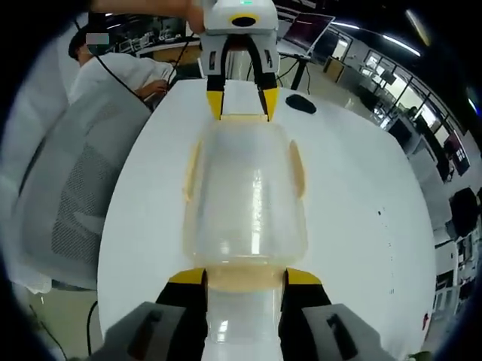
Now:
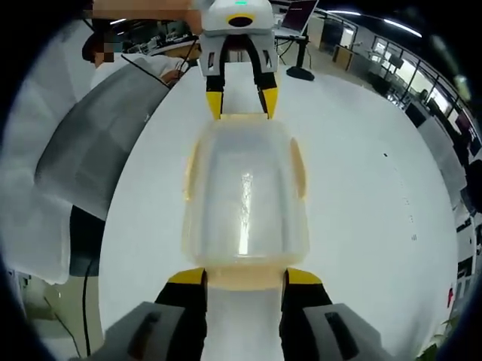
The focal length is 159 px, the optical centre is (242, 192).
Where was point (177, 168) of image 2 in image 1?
[165, 250]
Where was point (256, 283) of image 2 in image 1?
moved
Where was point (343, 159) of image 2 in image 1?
[339, 231]
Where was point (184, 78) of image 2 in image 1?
[168, 98]
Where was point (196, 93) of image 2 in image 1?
[180, 127]
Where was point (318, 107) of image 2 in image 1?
[320, 156]
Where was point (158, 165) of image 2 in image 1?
[142, 240]
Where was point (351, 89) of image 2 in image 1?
[350, 121]
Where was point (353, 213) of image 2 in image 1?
[340, 288]
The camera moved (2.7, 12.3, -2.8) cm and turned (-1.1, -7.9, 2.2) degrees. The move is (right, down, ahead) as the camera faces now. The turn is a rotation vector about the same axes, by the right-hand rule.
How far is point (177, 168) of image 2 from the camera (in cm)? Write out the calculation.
In image 1: (165, 250)
Lens distortion: too large to triangulate
Depth ≈ 24.5 cm
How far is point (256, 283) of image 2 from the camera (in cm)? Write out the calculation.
In image 1: it moved, so can't triangulate
Depth ≈ 10.8 cm
